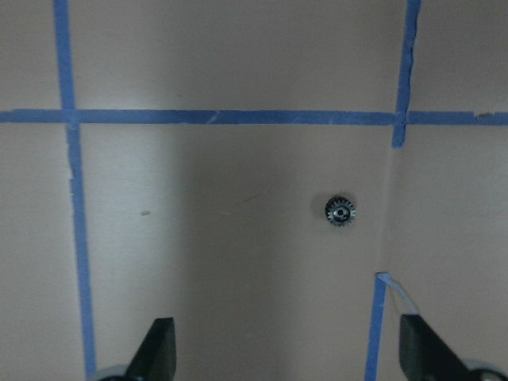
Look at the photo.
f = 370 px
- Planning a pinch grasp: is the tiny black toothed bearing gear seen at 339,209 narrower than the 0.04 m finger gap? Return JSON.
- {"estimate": true}
